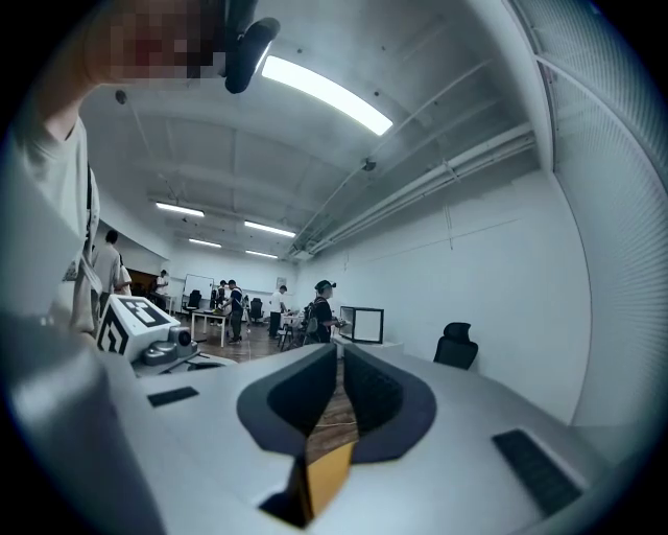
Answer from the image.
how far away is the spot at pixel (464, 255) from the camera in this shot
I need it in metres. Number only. 1.58
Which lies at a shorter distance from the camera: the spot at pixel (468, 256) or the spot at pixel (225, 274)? spot at pixel (468, 256)
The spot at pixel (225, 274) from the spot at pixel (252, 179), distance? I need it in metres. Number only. 4.06
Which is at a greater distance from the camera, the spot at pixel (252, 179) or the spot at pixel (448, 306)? spot at pixel (252, 179)
